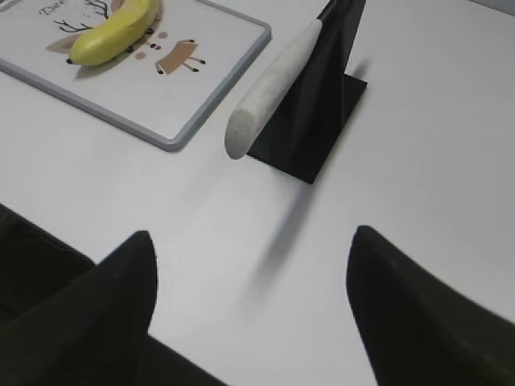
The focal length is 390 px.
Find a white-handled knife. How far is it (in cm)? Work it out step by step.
Pixel: (270, 81)
Opposite edges: (258, 77), (285, 95)
Span in the image = √((285 − 258)² + (95 − 77)²) = 32 px
Real span ≈ 2.1 cm
Distance = focal length × real span / span in the image = 390 × 2.1 / 32 = 25.6 cm
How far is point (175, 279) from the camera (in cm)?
33.0
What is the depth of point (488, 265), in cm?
35.0
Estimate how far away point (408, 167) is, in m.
0.403
